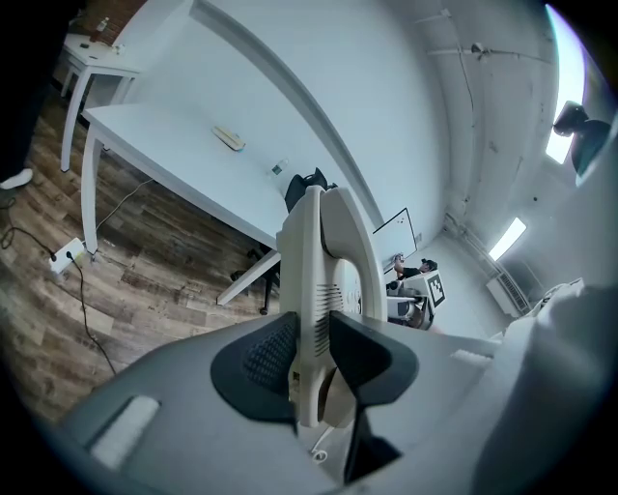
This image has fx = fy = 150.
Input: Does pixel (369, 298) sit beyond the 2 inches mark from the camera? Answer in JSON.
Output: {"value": true}
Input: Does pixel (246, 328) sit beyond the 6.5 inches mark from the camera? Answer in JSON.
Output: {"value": false}
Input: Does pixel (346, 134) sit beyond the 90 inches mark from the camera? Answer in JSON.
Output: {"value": false}
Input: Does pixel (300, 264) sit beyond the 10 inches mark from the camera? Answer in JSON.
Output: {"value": false}
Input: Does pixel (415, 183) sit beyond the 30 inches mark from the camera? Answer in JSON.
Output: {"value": true}
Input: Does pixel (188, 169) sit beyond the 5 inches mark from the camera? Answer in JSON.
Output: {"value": true}
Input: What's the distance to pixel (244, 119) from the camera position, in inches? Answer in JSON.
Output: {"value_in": 32.4}
